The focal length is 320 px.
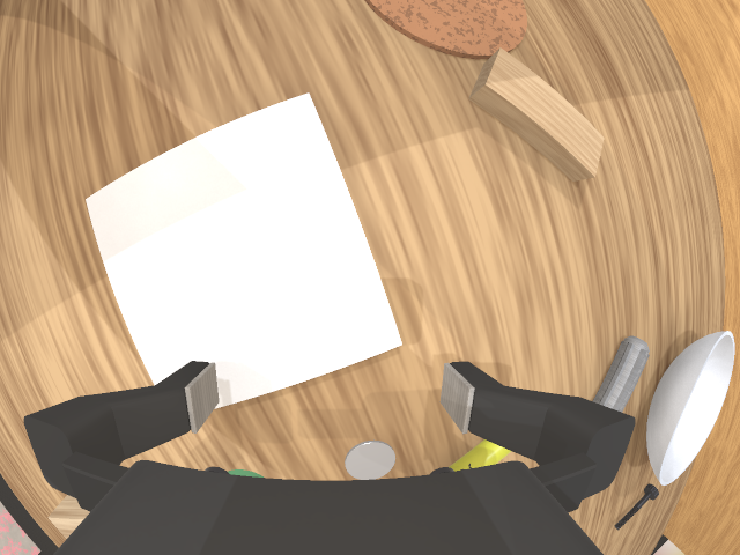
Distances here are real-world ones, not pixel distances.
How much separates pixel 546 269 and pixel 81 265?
214mm

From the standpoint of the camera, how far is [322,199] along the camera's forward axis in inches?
4.45

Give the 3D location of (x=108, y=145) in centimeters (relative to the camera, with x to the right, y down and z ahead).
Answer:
(-11.1, -5.9, 9.9)

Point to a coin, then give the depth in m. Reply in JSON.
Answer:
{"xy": [370, 460], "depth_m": 0.133}

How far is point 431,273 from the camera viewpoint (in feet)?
0.424

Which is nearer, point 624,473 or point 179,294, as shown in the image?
point 179,294

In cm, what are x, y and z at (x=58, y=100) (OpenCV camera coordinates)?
(-15.0, -9.1, 8.9)

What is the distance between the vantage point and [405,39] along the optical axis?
0.116m

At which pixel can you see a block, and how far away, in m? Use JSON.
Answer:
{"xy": [538, 115], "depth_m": 0.114}

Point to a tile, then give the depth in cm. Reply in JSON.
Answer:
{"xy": [244, 257], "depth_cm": 11.0}

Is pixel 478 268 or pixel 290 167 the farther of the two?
pixel 478 268

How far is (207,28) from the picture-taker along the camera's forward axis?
0.101m

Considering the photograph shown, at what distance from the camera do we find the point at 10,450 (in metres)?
0.098

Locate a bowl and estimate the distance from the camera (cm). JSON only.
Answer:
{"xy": [668, 399], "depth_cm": 14.3}

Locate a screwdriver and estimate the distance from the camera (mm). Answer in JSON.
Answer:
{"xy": [623, 374], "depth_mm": 142}

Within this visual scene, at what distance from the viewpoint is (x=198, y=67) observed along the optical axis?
0.103 meters

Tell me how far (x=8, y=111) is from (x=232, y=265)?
17.8 centimetres

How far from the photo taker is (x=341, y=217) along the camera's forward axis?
115mm

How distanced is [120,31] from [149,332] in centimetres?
14.9

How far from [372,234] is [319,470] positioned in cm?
10.9

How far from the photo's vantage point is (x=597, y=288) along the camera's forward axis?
147 millimetres
